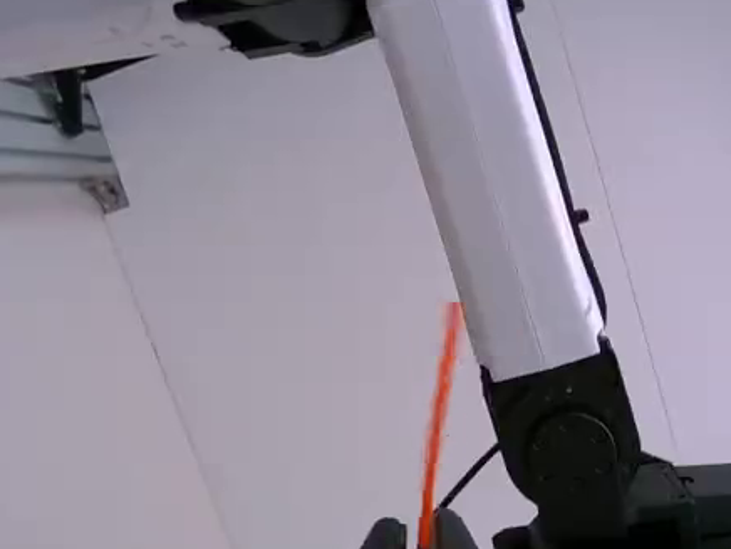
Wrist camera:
- Compared with the surface at x=361, y=245, is the surface at x=99, y=479 closer to the camera?
A: No
B: Yes
- B
- The surface at x=539, y=403 or the surface at x=116, y=131, farther from camera?
A: the surface at x=116, y=131
B: the surface at x=539, y=403
- A
- depth of the surface at x=311, y=336
A: 84 cm
B: 52 cm
C: 137 cm
- A
- Tell me how far into the scene the surface at x=101, y=103 sits, measured from the camera.
A: 85 cm
B: 316 cm
C: 164 cm
- A
- Give an estimate of the distance between the surface at x=409, y=343 and the surface at x=361, y=245.
A: 29 cm
B: 14 cm
- B
- Give the 3D distance separating the surface at x=99, y=479 and the surface at x=539, y=403.
A: 58 cm
B: 106 cm
C: 32 cm
D: 17 cm
- A
- The surface at x=409, y=343 is how far from the camera?
A: 174 cm
B: 774 cm
C: 367 cm
D: 82 cm
- D
